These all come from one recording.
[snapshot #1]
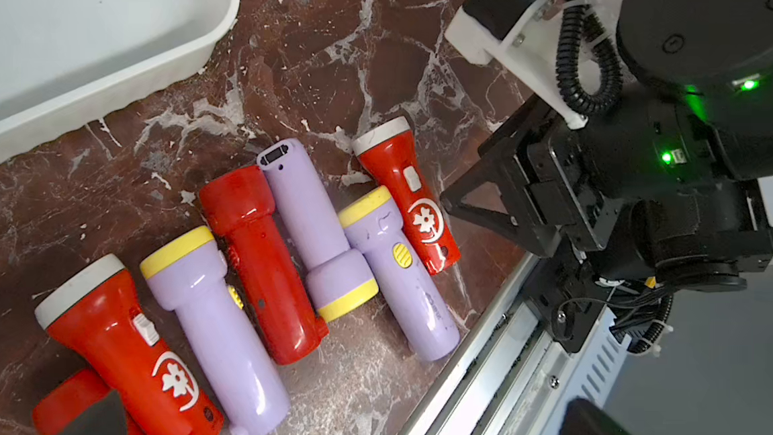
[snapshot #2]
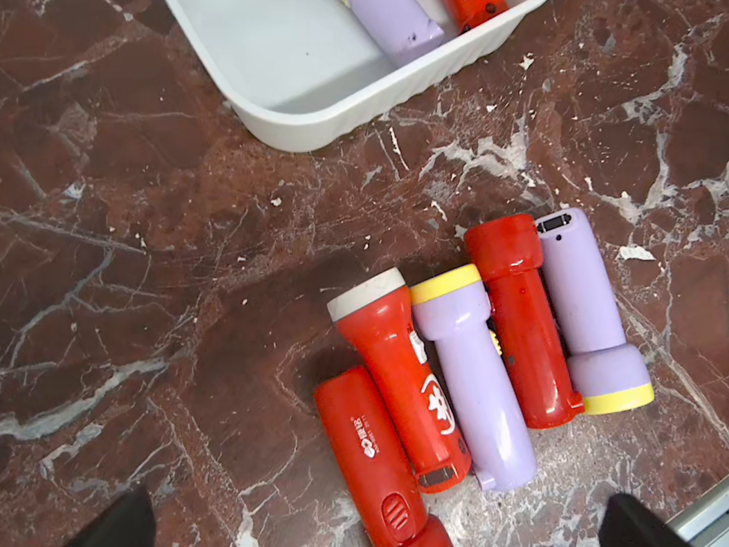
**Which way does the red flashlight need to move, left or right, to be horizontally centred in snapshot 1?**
right

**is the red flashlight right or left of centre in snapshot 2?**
right

